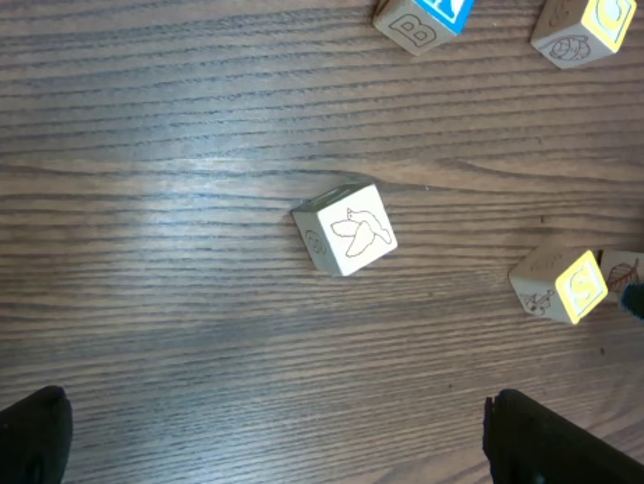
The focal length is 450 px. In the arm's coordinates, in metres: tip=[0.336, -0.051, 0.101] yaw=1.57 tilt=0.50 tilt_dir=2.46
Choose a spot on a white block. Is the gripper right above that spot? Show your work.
White block: pixel (581, 28)
Spot straight below the gripper: (191, 309)
Error right in the image ≈ 0.188 m
Error up in the image ≈ 0.135 m
Image right, in the arm's axes = (cos(yaw), sin(yaw)) = (cos(1.57), sin(1.57)) = (0.001, 1.000)
Image up, in the arm's axes = (-sin(yaw), cos(yaw)) = (-1.000, 0.001)
Move = error right × image right + error up × image up = 0.188 × (0.001, 1.000) + 0.135 × (-1.000, 0.001) = (-0.135, 0.188) m
New position = tip + move = (0.336, -0.051) + (-0.135, 0.188) = (0.201, 0.137) m
Distance to move = √((-0.135)² + 0.188²) = 0.231 m
Lined up (within 0.02 m)? 0.231 ≥ 0.02, so no
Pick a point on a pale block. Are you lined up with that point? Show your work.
Pale block: pixel (343, 222)
Spot straight below the gripper: (191, 309)
Error right in the image ≈ 0.058 m
Error up in the image ≈ 0.039 m
Image right, in the arm's axes = (cos(yaw), sin(yaw)) = (cos(1.57), sin(1.57)) = (0.001, 1.000)
Image up, in the arm's axes = (-sin(yaw), cos(yaw)) = (-1.000, 0.001)
Move = error right × image right + error up × image up = 0.058 × (0.001, 1.000) + 0.039 × (-1.000, 0.001) = (-0.039, 0.058) m
New position = tip + move = (0.336, -0.051) + (-0.039, 0.058) = (0.297, 0.007) m
Distance to move = √((-0.039)² + 0.058²) = 0.070 m
Lined up (within 0.02 m)? 0.070 ≥ 0.02, so no
